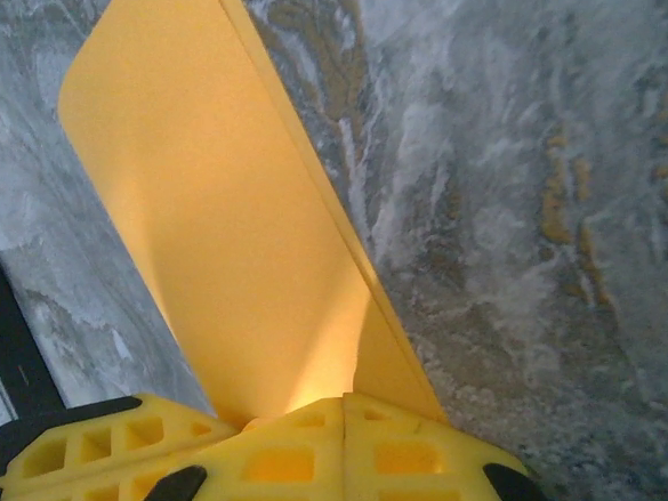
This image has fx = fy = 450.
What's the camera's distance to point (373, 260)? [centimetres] That's 7.5 centimetres.
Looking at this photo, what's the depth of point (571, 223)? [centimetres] The depth is 5.0 centimetres.
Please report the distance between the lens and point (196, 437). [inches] It's about 5.0 inches away.
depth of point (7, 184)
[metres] Roughly 0.289 metres.
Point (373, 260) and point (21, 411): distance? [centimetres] They're about 53.9 centimetres apart.
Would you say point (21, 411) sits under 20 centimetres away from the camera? No
